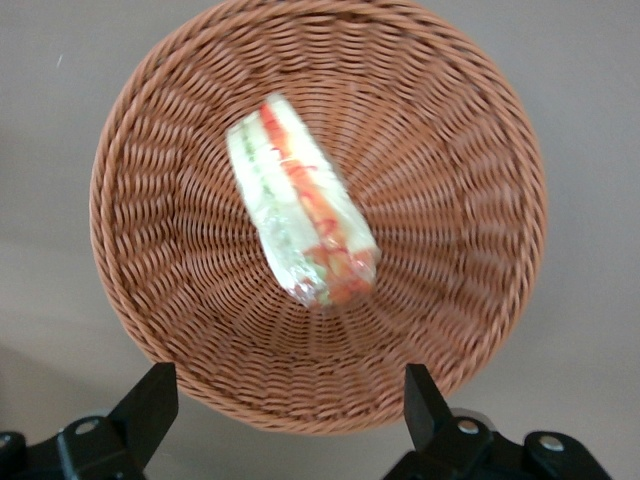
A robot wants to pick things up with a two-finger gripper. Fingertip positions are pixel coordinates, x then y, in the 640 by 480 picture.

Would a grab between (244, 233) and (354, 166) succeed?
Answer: Yes

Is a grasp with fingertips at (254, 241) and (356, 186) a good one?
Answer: Yes

